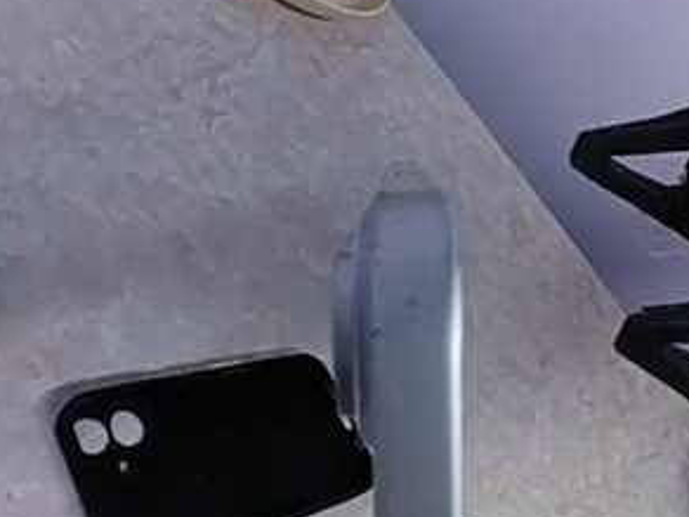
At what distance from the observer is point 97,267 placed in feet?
1.220

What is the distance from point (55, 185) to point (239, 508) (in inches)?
6.73

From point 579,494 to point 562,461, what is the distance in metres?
0.024

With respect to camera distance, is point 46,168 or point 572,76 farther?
point 572,76

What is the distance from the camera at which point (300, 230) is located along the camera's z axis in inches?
19.05

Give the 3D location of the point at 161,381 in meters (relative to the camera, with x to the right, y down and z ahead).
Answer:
(-0.080, 0.054, 0.358)

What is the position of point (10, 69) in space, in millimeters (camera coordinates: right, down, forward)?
(-173, -93, 399)

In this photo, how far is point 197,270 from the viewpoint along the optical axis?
16.23 inches

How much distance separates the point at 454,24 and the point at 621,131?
0.540 meters

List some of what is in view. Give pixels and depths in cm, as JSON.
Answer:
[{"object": "black case", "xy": [211, 459], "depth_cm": 35.2}]

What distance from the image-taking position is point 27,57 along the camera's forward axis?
0.410 m

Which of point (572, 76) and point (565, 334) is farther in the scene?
point (572, 76)

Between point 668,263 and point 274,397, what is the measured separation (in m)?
0.489

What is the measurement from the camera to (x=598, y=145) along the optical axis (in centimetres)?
30.9

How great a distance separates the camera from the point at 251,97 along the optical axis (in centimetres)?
52.4

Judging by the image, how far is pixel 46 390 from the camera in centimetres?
32.0

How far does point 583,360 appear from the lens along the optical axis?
610 mm

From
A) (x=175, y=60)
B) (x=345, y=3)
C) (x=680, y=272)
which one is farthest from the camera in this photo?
(x=680, y=272)
